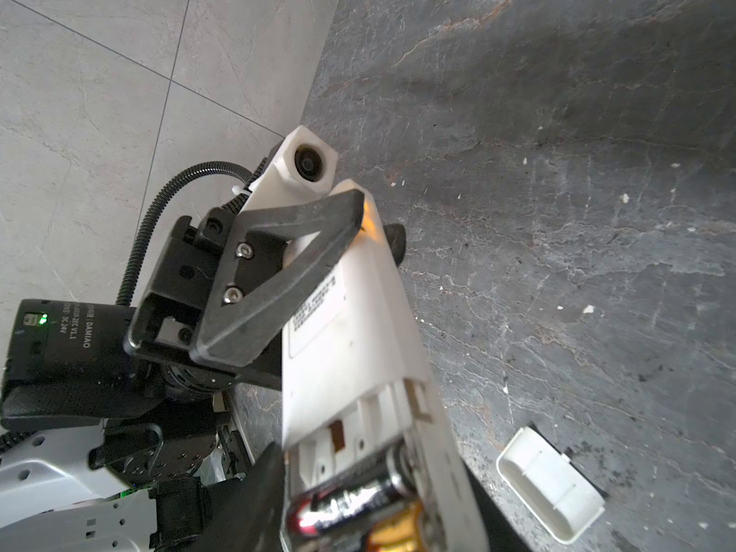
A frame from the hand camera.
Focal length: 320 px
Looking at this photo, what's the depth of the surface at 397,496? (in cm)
6 centimetres, roughly.
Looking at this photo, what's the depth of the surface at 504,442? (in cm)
24 centimetres, roughly.
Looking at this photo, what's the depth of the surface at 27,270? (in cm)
46 centimetres, roughly.
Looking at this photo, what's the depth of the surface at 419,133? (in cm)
33 centimetres, roughly.
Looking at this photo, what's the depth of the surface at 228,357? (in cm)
12 centimetres, roughly.
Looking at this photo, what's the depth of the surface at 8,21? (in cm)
36 centimetres, roughly.
